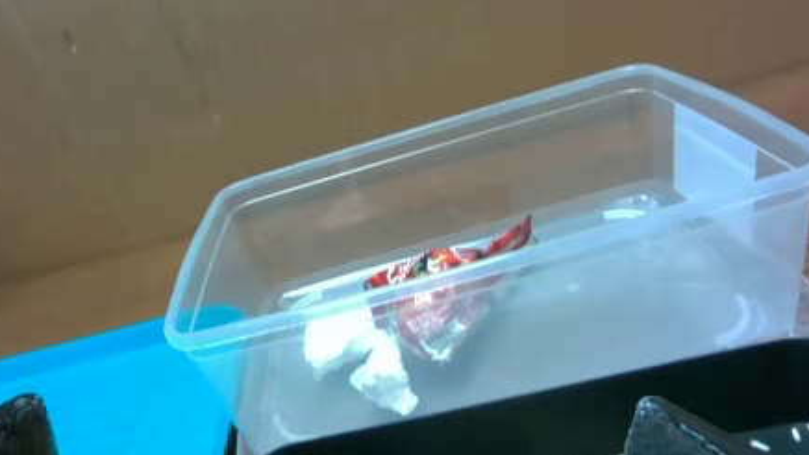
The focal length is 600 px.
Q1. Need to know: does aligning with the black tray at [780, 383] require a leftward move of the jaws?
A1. nope

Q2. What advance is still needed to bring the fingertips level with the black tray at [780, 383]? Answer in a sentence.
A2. Moving straight along its axis, the tool tip reaches the level of the black tray at [780, 383] after 0.133 m.

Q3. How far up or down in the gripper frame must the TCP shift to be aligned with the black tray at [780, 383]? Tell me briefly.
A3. You'd move 0.105 m down.

